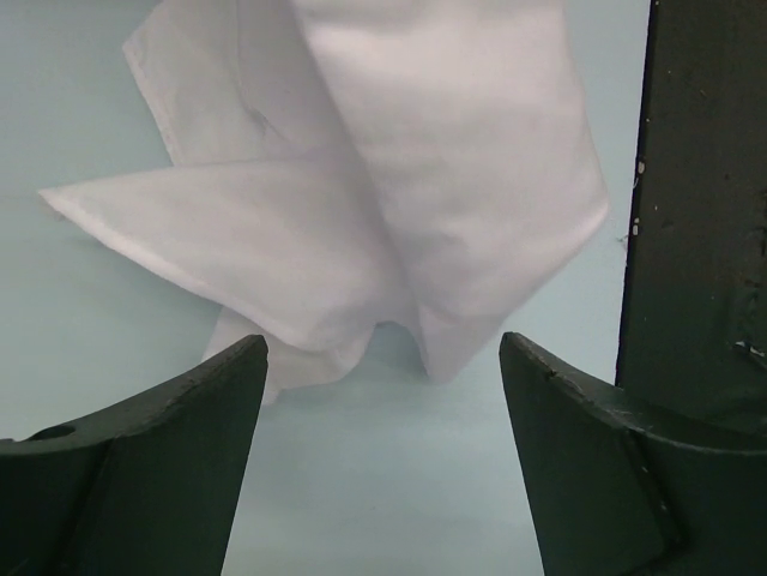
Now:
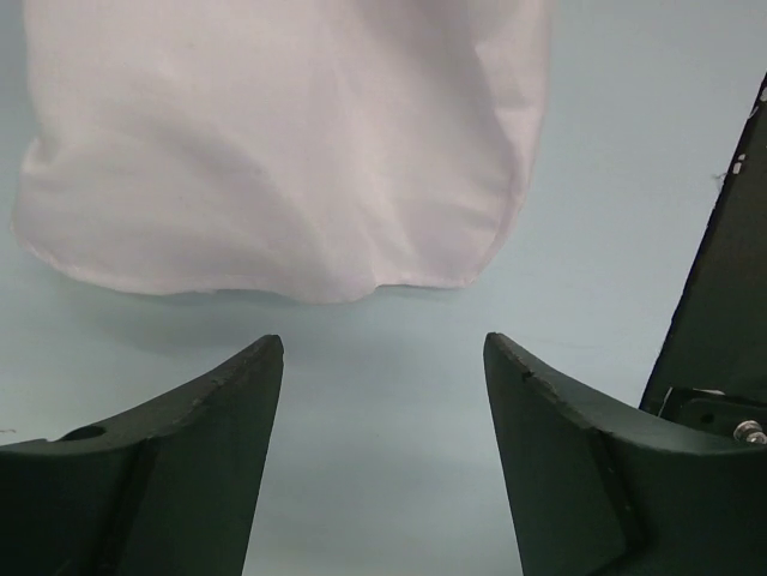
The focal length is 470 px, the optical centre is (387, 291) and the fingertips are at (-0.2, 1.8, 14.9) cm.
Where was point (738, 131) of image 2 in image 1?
[627, 200]
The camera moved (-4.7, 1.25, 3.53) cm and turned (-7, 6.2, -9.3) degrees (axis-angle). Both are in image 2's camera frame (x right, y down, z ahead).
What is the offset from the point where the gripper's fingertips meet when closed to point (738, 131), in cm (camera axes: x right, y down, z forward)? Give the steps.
Same point in image 1: (627, 200)
Lens distortion: small
With the camera's turn undone = (627, 200) rotated by (7, -6.2, 9.3) degrees = (587, 181)
Disparity in x = 587 − 738 = -151 px
Pixels from centre = 587 − 387 = 200 px
Depth = (focal length × move right − pixels from centre × move ahead) / disparity = (470 × (-4.7) − 200 × 3.53) / (-151) = (-2209 − 706) / (-151) = -2915 / (-151) = 19.3 cm
Right of the camera ≈ 14.6 cm
Down from the camera ≈ -6.7 cm
From the fingertips = (right, down, depth) − fingertips = (14.6, -6.7, 19.3) − (-0.2, 1.8, 14.9) = (14.8, -8.5, 4.4) cm
Between the fingers? no
